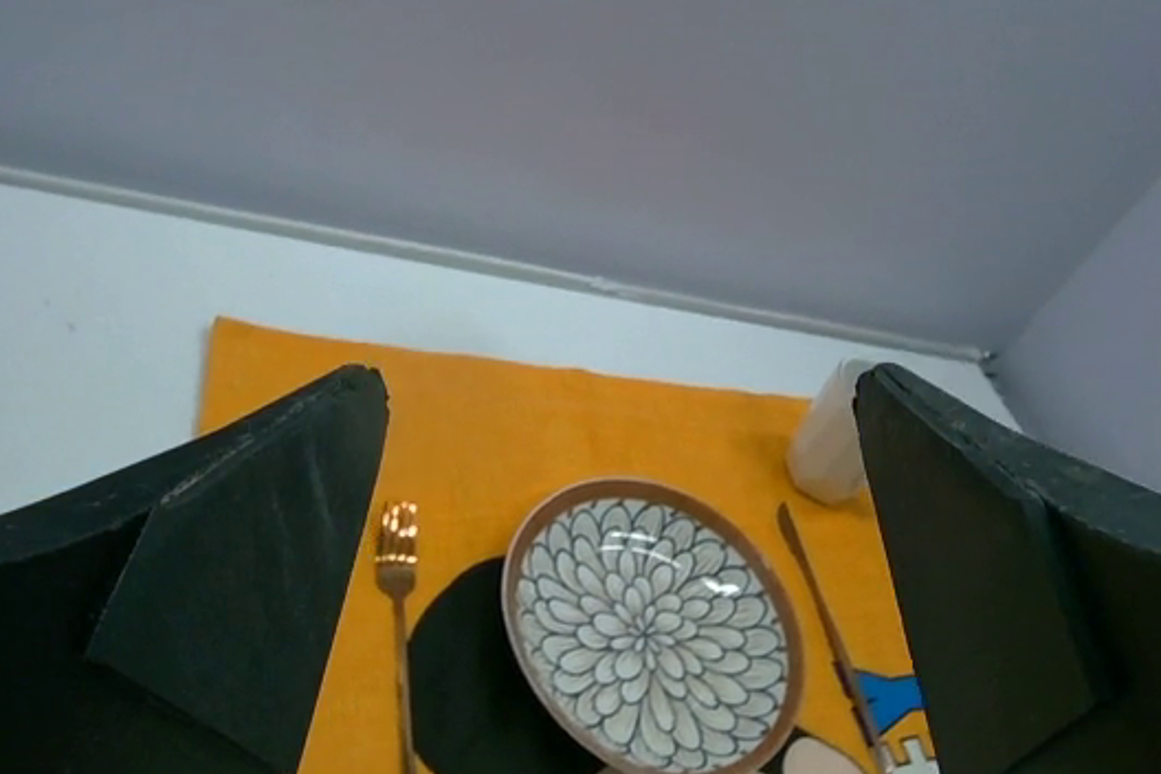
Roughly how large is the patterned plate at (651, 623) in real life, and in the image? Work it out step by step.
Actual span: about 20.2 cm
Edges: (534, 512), (773, 751)
Span in the image = sqrt((773 - 534)^2 + (751 - 512)^2) = 338 px
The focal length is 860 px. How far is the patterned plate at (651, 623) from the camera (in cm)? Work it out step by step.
Distance from the camera = focal length * actual span / span in the image = 860 * 20.2 / 338 = 51.4 cm
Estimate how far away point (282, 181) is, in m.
0.710
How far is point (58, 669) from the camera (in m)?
0.069
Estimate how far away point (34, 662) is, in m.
0.066
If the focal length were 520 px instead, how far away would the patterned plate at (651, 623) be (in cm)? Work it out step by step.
Distance from the camera = focal length * actual span / span in the image = 520 * 20.2 / 338 = 31.1 cm
